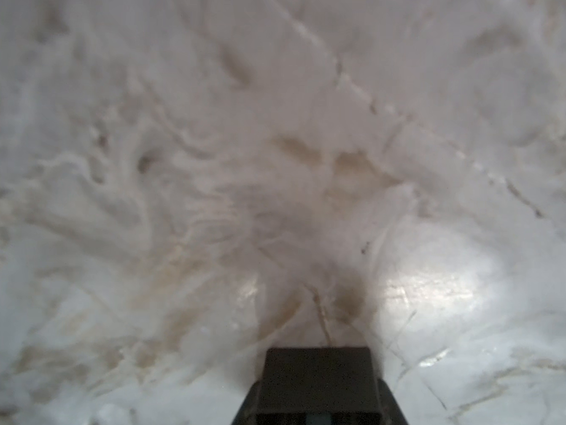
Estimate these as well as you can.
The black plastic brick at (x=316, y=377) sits 21 mm from the gripper's fingertips.
